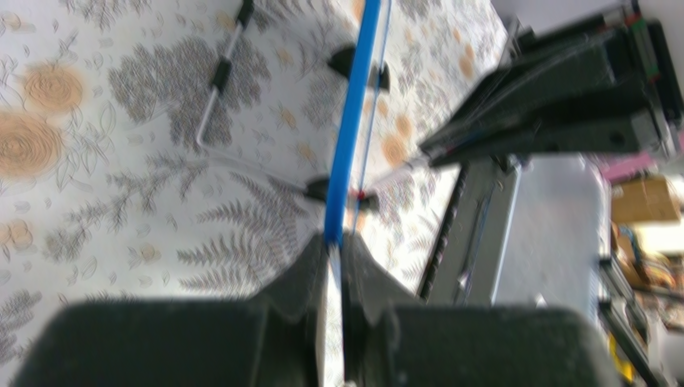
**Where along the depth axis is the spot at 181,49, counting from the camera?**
26.8 cm

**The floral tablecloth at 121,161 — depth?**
22.7 cm

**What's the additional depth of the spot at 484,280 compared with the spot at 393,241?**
9.5 cm

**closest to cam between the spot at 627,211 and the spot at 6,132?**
the spot at 6,132

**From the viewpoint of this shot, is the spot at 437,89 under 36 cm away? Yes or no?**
no

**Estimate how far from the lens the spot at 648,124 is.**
16.4 cm

